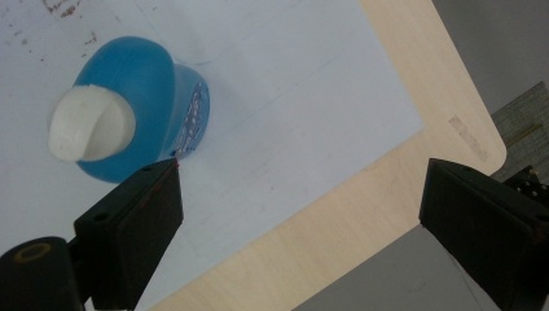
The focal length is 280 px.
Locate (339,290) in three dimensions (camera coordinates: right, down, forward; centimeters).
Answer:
(27.6, 57.0, 117.5)

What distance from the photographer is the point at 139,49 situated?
148 millimetres

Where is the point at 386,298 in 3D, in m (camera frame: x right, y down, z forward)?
(0.480, 0.613, 1.194)

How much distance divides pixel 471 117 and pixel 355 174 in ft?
0.551

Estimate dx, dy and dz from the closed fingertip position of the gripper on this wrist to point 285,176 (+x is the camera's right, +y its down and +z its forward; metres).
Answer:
(0.004, 0.019, 0.216)

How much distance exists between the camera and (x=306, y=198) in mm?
334

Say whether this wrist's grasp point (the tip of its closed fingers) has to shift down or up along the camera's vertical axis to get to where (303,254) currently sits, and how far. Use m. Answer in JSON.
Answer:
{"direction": "down", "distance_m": 0.120}

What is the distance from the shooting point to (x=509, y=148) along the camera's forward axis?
109.8cm

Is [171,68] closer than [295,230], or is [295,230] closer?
[171,68]

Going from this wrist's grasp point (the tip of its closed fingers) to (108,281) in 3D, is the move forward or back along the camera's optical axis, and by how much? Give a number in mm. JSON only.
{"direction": "back", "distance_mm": 49}

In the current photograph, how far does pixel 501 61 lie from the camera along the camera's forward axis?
3.559 ft

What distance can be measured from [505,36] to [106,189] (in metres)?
1.411

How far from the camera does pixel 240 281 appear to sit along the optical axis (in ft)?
1.165

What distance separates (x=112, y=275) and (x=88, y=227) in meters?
0.013

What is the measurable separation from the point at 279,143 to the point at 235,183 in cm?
6.8

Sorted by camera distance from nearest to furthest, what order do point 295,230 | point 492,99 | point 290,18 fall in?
1. point 290,18
2. point 295,230
3. point 492,99

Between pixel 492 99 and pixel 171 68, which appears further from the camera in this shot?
pixel 492 99

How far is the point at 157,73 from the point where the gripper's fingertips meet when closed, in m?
0.093

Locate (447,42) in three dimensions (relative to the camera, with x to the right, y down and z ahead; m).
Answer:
(0.212, -0.138, 0.342)

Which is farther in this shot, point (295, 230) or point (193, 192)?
point (295, 230)

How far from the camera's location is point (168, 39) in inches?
11.72

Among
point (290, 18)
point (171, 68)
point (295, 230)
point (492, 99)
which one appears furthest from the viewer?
point (492, 99)

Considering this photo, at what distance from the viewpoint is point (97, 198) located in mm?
312

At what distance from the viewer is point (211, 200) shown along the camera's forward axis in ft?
1.063

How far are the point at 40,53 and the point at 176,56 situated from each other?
0.137 m

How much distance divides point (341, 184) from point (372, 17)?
0.660ft

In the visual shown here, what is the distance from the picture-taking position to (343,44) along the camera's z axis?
0.315m
